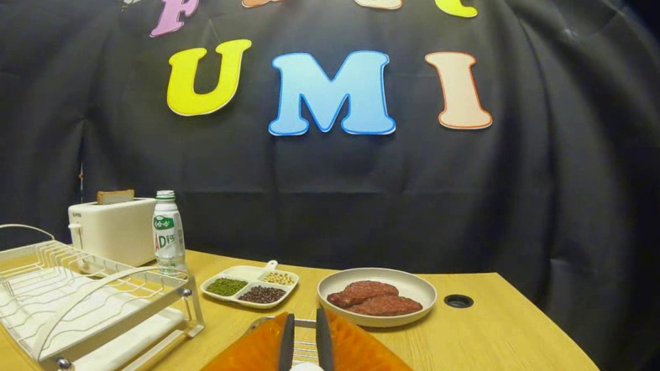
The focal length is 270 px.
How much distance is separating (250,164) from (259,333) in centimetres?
63.7

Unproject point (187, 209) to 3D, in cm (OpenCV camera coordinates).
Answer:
(-40.4, 7.3, 70.6)

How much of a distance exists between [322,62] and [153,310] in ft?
2.435

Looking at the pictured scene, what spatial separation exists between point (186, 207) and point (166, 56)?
24.18 inches

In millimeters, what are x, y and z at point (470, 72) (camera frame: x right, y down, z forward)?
(407, -378, 654)

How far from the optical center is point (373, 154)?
2.224ft

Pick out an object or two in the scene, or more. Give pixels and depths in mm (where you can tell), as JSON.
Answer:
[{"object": "orange basket", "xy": [366, 358]}, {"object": "wooden table", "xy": [504, 354], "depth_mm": 213}]

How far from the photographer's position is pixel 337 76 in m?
0.690

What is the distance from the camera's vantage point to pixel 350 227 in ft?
2.209

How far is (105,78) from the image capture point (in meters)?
0.739

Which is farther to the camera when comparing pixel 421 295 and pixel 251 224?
pixel 251 224

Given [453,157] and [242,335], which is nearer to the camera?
[242,335]

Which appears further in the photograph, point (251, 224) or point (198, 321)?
point (251, 224)

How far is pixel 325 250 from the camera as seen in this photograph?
67.6 cm

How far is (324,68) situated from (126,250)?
2.277 ft

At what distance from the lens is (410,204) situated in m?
0.661

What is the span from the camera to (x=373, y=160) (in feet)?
2.221

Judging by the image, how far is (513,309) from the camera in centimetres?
32.6
